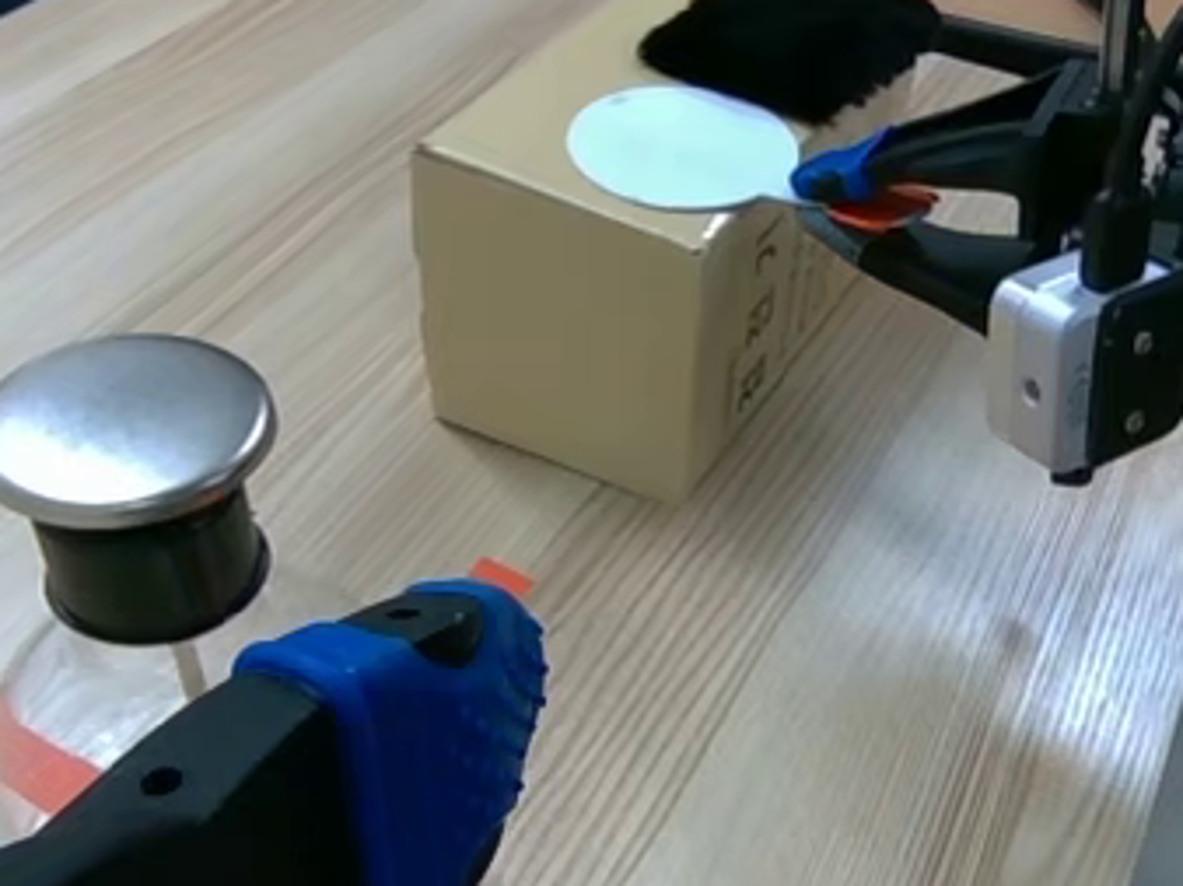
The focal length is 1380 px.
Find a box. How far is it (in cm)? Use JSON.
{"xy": [610, 330], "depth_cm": 41.7}
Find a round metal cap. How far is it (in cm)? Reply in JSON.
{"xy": [120, 432], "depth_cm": 23.5}
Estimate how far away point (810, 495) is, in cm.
46.6
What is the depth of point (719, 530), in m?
0.452
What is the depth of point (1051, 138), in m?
0.342
